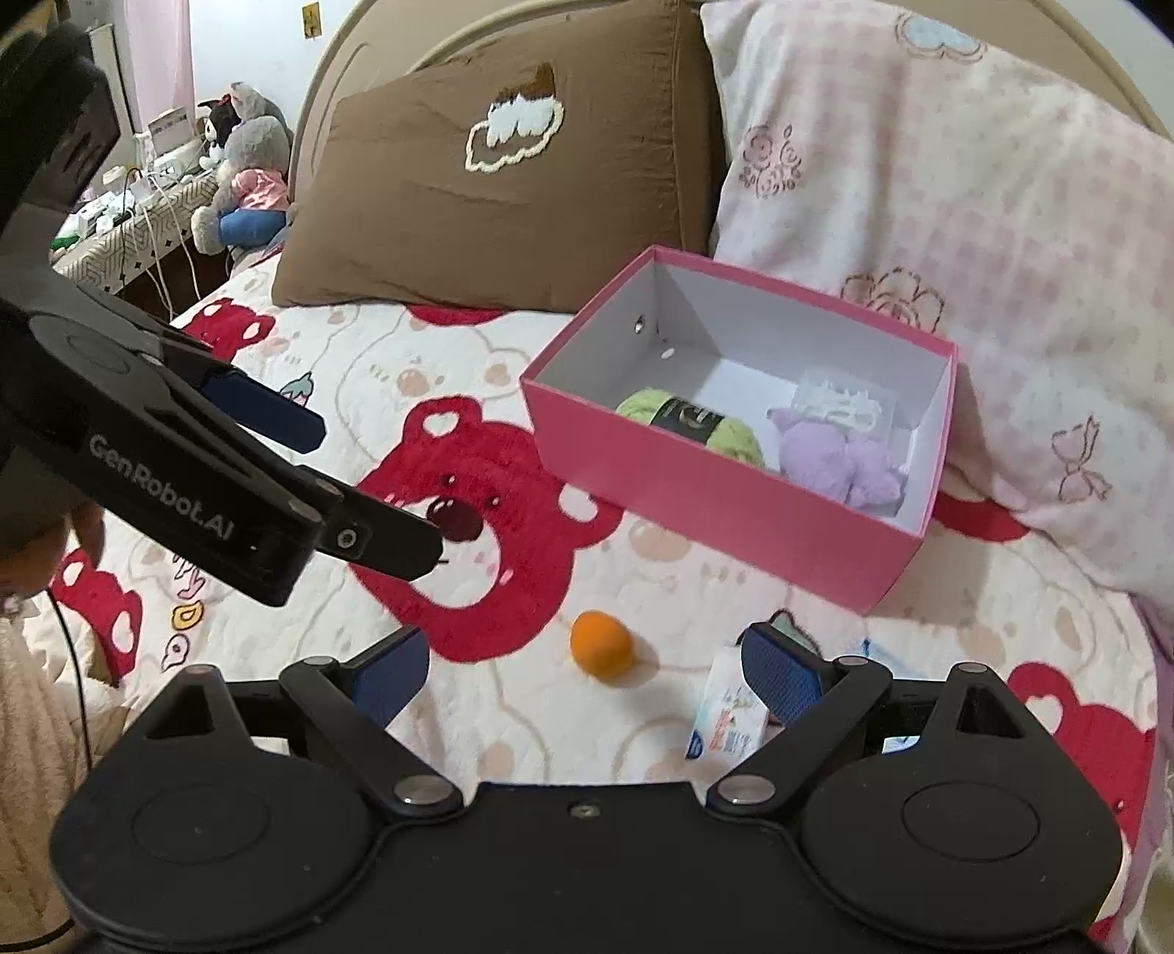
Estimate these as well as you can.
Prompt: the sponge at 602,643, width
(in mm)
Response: 48

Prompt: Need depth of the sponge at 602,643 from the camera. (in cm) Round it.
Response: 34

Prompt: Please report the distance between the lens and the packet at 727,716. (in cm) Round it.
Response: 32

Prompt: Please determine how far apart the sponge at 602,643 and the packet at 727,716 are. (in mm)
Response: 93

